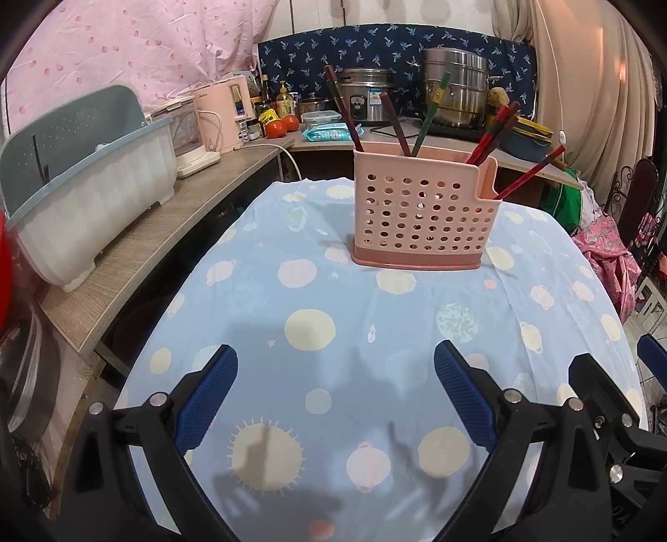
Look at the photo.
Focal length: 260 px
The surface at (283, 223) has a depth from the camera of 41.1 centimetres.
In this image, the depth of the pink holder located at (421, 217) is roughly 28.2 centimetres.
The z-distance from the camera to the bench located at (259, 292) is 30.3 centimetres.
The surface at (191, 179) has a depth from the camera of 54.9 centimetres.
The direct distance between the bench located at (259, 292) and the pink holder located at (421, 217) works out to 21.4 centimetres.
